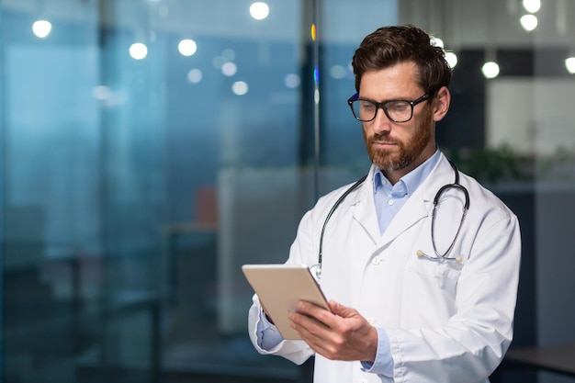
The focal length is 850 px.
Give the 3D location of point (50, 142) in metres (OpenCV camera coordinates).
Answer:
(-1.06, -0.22, 3.77)

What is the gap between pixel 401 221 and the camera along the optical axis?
1792 mm

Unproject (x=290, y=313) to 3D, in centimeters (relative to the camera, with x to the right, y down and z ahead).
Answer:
(1, 22, 154)

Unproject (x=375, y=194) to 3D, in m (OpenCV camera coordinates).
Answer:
(0.20, 0.01, 1.91)

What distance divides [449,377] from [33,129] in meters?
2.66

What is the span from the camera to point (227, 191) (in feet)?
12.5

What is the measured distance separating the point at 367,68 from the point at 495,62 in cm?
112

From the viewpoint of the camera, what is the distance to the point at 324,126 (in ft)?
10.3

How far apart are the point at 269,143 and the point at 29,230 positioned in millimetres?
1123

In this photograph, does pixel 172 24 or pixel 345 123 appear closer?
pixel 345 123

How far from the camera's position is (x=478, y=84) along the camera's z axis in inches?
107

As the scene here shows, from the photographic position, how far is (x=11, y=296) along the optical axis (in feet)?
12.2

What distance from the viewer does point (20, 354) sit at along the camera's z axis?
3.72 meters

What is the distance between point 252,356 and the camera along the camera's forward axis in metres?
3.78

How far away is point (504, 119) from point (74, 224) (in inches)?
78.1

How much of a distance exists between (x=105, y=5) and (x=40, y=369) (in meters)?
1.65

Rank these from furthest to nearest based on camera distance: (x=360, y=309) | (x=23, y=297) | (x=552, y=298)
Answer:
(x=23, y=297) → (x=552, y=298) → (x=360, y=309)

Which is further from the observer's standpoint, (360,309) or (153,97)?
(153,97)

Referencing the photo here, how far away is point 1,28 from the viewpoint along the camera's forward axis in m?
3.65

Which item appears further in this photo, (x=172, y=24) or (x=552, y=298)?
(x=172, y=24)

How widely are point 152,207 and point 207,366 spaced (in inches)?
30.4

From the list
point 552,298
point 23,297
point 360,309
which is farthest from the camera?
point 23,297

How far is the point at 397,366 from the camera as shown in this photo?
1543 millimetres
